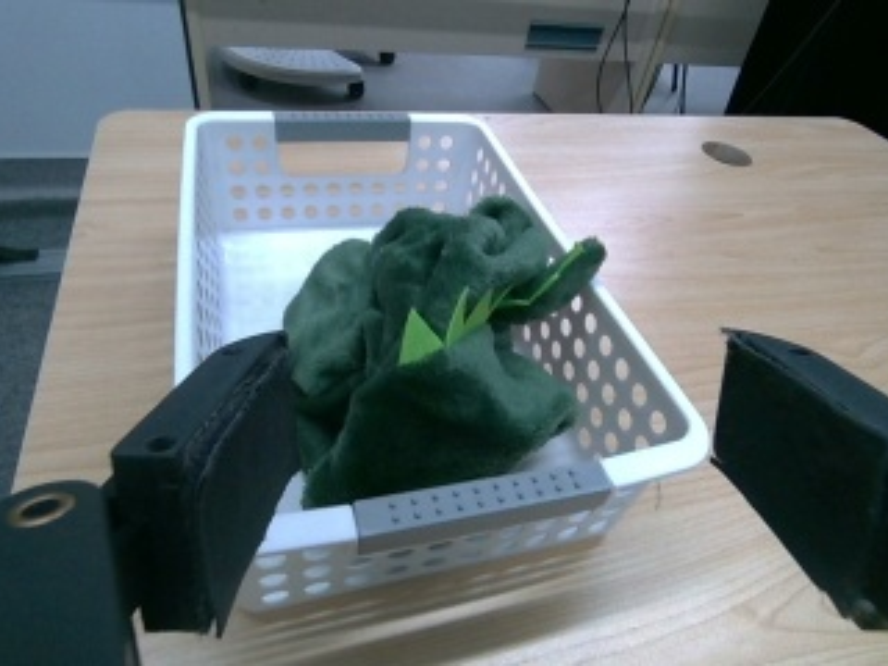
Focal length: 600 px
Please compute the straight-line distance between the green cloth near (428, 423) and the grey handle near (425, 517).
about 3.0 centimetres

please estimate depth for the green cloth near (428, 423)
about 18.7 centimetres

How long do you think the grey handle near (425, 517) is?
about 7.9 centimetres

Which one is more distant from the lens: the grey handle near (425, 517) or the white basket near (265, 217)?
the white basket

